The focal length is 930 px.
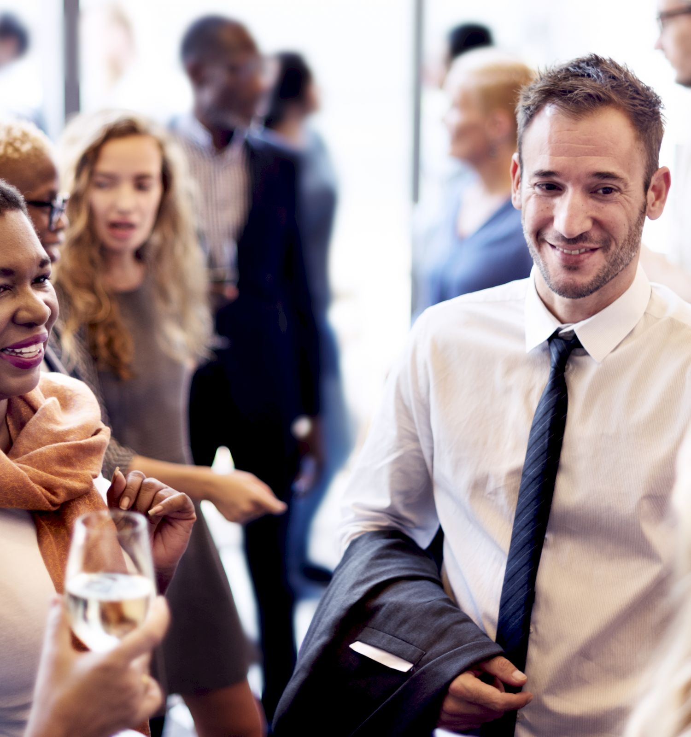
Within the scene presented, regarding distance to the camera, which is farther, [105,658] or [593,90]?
[593,90]

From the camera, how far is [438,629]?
1313 mm

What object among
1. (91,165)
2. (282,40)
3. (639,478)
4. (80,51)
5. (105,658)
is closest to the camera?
(105,658)

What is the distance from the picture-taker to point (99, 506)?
124cm

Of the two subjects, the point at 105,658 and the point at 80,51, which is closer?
the point at 105,658

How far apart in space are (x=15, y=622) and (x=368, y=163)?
3241 millimetres

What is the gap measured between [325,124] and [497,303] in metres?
2.57

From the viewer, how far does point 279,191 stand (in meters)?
2.85

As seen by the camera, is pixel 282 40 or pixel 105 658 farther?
pixel 282 40

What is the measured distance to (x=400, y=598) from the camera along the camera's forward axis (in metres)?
1.37

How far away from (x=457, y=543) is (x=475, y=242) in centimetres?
100

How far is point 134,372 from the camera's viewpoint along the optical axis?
1.94m

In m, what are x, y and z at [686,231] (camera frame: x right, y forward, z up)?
(0.71, 1.92, 0.28)

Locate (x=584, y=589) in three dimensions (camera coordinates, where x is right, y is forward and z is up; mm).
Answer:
(345, 1337, -320)

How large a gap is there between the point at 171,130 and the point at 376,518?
5.54ft

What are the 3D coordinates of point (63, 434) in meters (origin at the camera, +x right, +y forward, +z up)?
(-0.38, 1.24, -0.09)

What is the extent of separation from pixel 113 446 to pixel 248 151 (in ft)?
4.92

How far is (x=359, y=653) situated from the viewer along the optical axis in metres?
1.34

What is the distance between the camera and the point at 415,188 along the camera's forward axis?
3.80 metres

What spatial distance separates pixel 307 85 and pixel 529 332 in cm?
240

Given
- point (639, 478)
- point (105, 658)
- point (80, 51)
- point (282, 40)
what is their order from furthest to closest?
point (282, 40) → point (80, 51) → point (639, 478) → point (105, 658)

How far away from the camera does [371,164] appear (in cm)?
405

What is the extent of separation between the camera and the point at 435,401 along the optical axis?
150 cm
